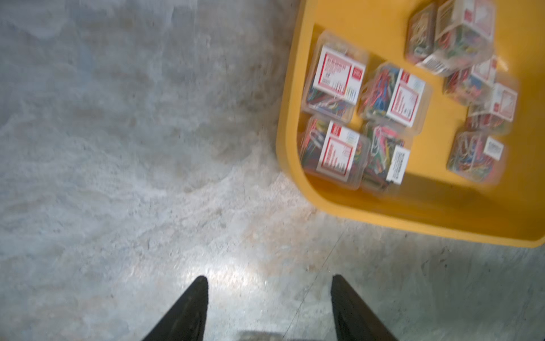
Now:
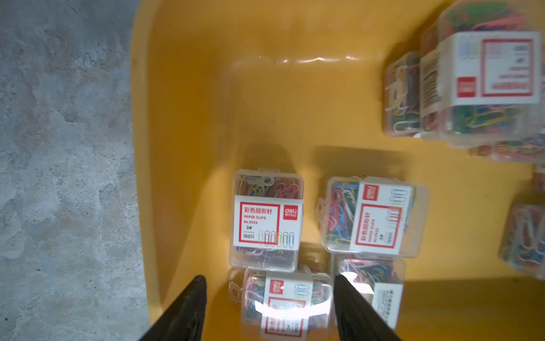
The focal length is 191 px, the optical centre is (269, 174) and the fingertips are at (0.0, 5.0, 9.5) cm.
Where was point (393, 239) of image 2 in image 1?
[411, 115]
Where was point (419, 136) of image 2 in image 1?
[426, 61]
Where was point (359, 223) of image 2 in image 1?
[395, 97]
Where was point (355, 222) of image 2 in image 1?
[393, 96]
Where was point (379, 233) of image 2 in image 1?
[405, 107]
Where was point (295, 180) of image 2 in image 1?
[360, 55]
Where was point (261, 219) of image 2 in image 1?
[337, 71]
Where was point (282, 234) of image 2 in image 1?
[348, 87]
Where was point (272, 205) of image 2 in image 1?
[346, 63]
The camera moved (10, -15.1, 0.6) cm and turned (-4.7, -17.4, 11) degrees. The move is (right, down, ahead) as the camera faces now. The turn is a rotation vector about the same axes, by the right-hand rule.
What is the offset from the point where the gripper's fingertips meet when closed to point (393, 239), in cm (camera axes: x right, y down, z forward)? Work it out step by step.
Match in image 1: (411, 115)
Lens distortion: small
With the camera's turn undone = (411, 115) rotated by (4.7, 17.4, -11) degrees = (518, 28)
Parallax in y = 28 - 239 = -211 px
Pixels from centre = 28 - 174 = -146 px
Depth = (focal length * move down - pixels from centre * move ahead) / parallax = (191 * (-15.1) - (-146) * 0.6) / (-211) = (-2884.1 - (-87.6)) / (-211) = -2796.5 / (-211) = 13.3 cm
Right of the camera: about 8.7 cm
Down from the camera: about 4.2 cm
Offset = (right, down, depth) - fingertips = (8.7, 4.2, 13.3) - (0.0, 5.0, 9.5) = (8.7, -0.8, 3.8) cm
Would closing now pinch that exact spot? no
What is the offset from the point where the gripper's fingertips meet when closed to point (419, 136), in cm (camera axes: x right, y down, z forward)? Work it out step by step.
Match in image 1: (426, 61)
Lens distortion: small
With the camera's turn undone = (426, 61) rotated by (4.7, 17.4, -11) degrees = (537, -63)
Parallax in y = -63 - 136 = -199 px
Pixels from centre = -63 - 174 = -237 px
Depth = (focal length * move down - pixels from centre * move ahead) / parallax = (191 * (-15.1) - (-237) * 0.6) / (-199) = (-2884.1 - (-142.2)) / (-199) = -2741.9 / (-199) = 13.8 cm
Right of the camera: about 10.9 cm
Down from the camera: about -2.6 cm
Offset = (right, down, depth) - fingertips = (10.9, -2.6, 13.8) - (0.0, 5.0, 9.5) = (10.9, -7.6, 4.3) cm
Would closing now pinch that exact spot? no
